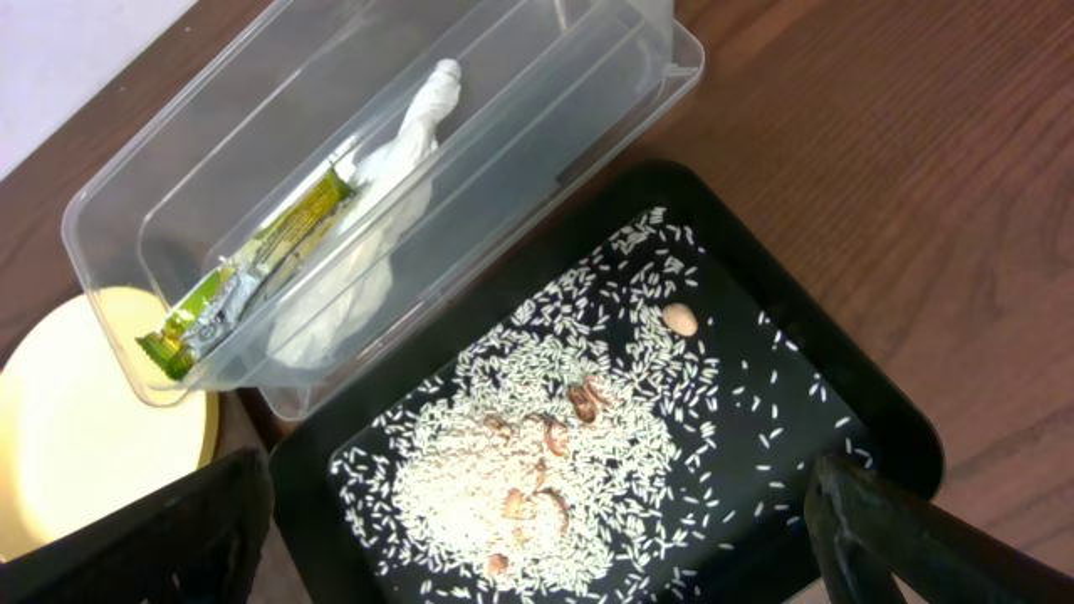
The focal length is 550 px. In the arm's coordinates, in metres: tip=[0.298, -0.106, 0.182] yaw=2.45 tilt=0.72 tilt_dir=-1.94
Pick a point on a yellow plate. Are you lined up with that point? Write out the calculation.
Yellow plate: at (94, 447)
Where the gripper would land if lowered straight down: (635, 458)
Gap right in the picture: about -0.351 m
Gap up in the picture: about 0.001 m
Picture right, in the arm's axes = (cos(yaw), sin(yaw)) = (cos(2.45), sin(2.45)) = (-0.770, 0.638)
Picture up, in the arm's axes = (-sin(yaw), cos(yaw)) = (-0.638, -0.770)
Move = gap right * picture right + gap up * picture up = -0.351 * (-0.770, 0.638) + 0.001 * (-0.638, -0.770) = (0.270, -0.225) m
Target = tip + move = (0.298, -0.106) + (0.270, -0.225) = (0.568, -0.331) m
Distance to move = sqrt(0.270^2 + (-0.225)^2) = 0.351 m
Lined up (within 0.02 m)? 0.351 >= 0.02, so no
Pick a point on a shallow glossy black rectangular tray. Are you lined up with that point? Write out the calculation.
Shallow glossy black rectangular tray: at (759, 572)
Where the gripper would land if lowered straight down: (635, 458)
Gap right in the picture: about 0.054 m
Gap up in the picture: about -0.049 m
Picture right, in the arm's axes = (cos(yaw), sin(yaw)) = (cos(2.45), sin(2.45)) = (-0.770, 0.638)
Picture up, in the arm's axes = (-sin(yaw), cos(yaw)) = (-0.638, -0.770)
Move = gap right * picture right + gap up * picture up = 0.054 * (-0.770, 0.638) + (-0.049) * (-0.638, -0.770) = (-0.010, 0.072) m
Target = tip + move = (0.298, -0.106) + (-0.010, 0.072) = (0.288, -0.034) m
Distance to move = sqrt((-0.010)^2 + 0.072^2) = 0.073 m
Lined up (within 0.02 m)? 0.073 >= 0.02, so no
